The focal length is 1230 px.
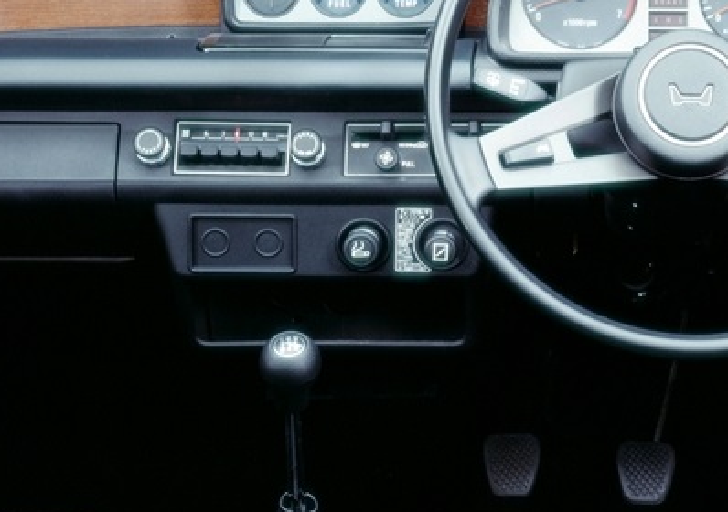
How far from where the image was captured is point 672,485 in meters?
1.92

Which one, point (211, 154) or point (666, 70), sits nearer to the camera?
point (666, 70)

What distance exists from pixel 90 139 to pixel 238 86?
0.68 ft

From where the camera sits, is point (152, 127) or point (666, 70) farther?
point (152, 127)

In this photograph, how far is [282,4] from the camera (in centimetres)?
145

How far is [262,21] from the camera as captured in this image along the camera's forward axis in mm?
1454

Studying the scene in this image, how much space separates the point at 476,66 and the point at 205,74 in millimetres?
301

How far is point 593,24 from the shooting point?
53.6 inches

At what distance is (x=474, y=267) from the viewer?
4.74 feet

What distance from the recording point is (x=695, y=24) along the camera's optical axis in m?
1.35

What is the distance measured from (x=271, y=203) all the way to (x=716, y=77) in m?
0.56

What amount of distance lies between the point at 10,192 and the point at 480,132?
1.82 ft

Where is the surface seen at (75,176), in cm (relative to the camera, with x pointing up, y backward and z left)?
(9, -146, 33)

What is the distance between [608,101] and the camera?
3.80 feet

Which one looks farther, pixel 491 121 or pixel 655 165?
pixel 491 121

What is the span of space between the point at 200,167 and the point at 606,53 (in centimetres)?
48

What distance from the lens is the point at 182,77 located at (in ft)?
4.52

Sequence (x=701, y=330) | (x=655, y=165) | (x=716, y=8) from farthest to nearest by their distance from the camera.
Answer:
(x=701, y=330), (x=716, y=8), (x=655, y=165)

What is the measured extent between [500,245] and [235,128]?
1.42ft

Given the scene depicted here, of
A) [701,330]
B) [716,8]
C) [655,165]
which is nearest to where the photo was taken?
[655,165]

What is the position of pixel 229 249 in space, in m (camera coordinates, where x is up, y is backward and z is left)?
(0.01, -1.48, 0.16)

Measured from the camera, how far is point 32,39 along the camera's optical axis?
57.9 inches

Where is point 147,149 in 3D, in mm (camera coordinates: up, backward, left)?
(123, -1426, 247)
